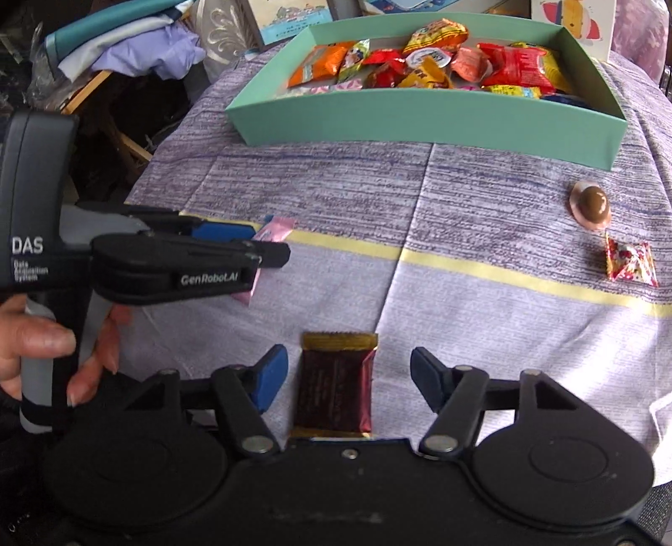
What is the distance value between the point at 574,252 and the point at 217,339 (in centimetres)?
26.9

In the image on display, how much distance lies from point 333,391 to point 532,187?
20.9 cm

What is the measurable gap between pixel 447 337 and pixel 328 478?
145mm

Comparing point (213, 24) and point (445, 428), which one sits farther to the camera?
point (213, 24)

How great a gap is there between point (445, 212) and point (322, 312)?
0.376 feet

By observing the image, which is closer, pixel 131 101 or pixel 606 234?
pixel 606 234

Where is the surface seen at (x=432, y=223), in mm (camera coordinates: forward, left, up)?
(218, -62, 39)

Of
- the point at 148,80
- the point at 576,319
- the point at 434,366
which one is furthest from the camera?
the point at 148,80

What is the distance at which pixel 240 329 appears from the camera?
218 mm

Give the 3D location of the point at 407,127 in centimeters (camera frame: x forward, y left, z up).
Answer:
(24.7, -5.2, 13.0)

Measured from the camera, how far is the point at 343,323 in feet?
0.655

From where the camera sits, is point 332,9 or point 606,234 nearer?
point 606,234

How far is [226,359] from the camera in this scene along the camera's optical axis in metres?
0.209

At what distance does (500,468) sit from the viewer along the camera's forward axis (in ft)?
0.146

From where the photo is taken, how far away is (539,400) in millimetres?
72

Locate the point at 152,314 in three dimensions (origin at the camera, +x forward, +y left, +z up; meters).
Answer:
(0.245, 0.179, -0.035)

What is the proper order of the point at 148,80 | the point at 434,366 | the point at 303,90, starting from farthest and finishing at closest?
1. the point at 148,80
2. the point at 303,90
3. the point at 434,366

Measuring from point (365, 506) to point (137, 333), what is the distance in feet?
0.931

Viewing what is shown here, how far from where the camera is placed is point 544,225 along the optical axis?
19.1 cm

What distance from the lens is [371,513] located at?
0.039 m

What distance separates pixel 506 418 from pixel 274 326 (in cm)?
15.8

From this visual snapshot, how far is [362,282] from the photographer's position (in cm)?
21.1

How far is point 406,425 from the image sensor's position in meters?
0.159
